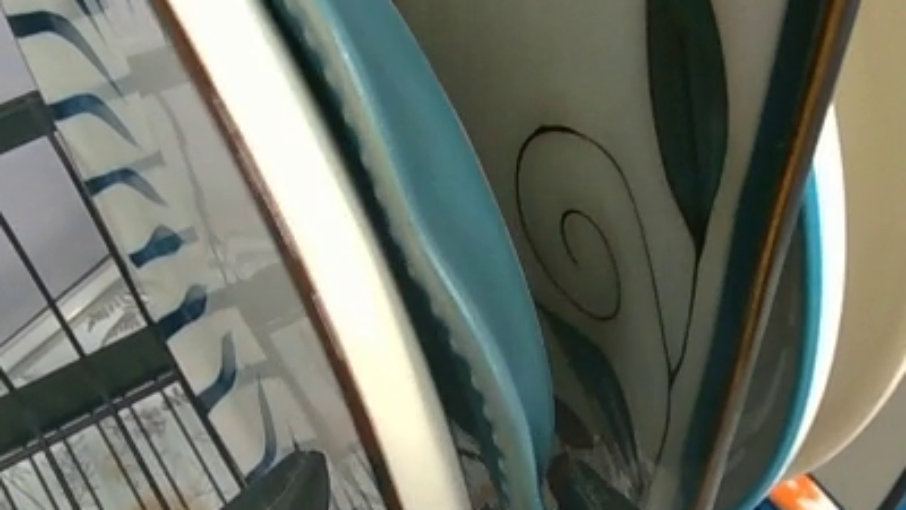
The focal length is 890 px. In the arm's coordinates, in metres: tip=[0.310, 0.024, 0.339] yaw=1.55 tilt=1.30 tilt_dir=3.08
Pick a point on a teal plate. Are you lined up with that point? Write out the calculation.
Teal plate: at (424, 191)
Going straight down, the gripper lands at: (436, 478)
Gap right in the picture ~ -0.009 m
Gap up in the picture ~ 0.018 m
Picture right, in the arm's axes = (cos(yaw), sin(yaw)) = (cos(1.55), sin(1.55)) = (0.021, 1.000)
Picture up, in the arm's axes = (-sin(yaw), cos(yaw)) = (-1.000, 0.021)
Move = gap right * picture right + gap up * picture up = -0.009 * (0.021, 1.000) + 0.018 * (-1.000, 0.021) = (-0.018, -0.009) m
Goal = tip + move = (0.310, 0.024) + (-0.018, -0.009) = (0.292, 0.015) m
Distance to move = sqrt((-0.018)**2 + (-0.009)**2) = 0.02012 m
Lined up (within 0.02 m)? 0.02012 >= 0.02, so no
